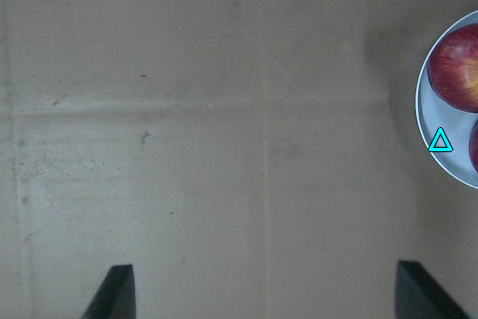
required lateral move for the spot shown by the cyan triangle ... right
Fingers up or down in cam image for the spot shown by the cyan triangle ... up
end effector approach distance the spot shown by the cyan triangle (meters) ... 0.272
